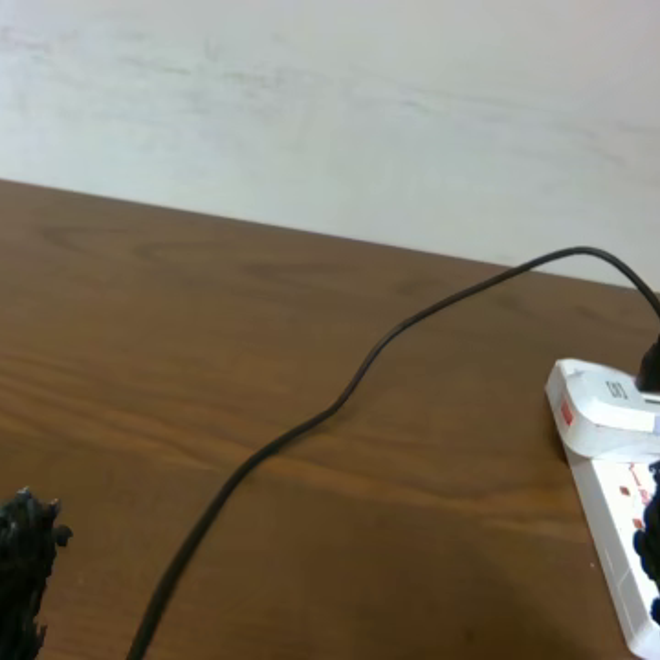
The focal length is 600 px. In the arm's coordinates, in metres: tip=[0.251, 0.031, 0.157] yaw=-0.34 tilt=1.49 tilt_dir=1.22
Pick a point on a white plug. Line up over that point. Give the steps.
White plug: pixel (624, 428)
Spot straight below the gripper: below the image
Offset right in the image ≈ 0.167 m
Offset up in the image ≈ 0.185 m
Image right, in the arm's axes = (cos(yaw), sin(yaw)) = (cos(-0.34), sin(-0.34)) = (0.943, -0.333)
Image up, in the arm's axes = (-sin(yaw), cos(yaw)) = (0.333, 0.943)
Move = offset right * image right + offset up * image up = 0.167 * (0.943, -0.333) + 0.185 * (0.333, 0.943) = (0.219, 0.119) m
Goal = tip + move = (0.251, 0.031) + (0.219, 0.119) = (0.470, 0.150) m
Length of the move = sqrt(0.219^2 + 0.119^2) = 0.249 m
Lined up before moving (within 0.02 m)? 0.249 >= 0.02, so no
